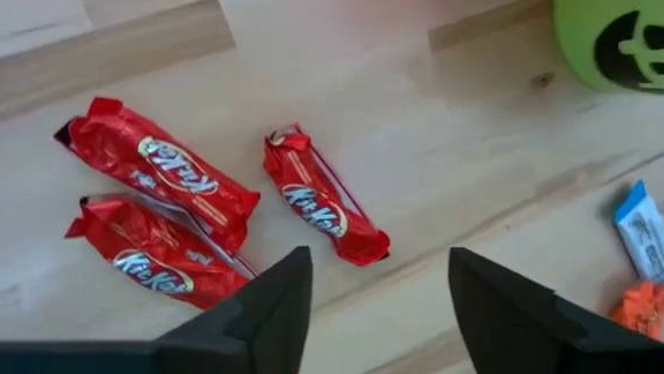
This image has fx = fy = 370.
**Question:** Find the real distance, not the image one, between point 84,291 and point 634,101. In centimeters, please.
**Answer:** 34.1 centimetres

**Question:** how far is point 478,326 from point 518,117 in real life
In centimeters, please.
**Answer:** 17.2 centimetres

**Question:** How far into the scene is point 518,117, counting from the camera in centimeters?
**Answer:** 21.9 centimetres

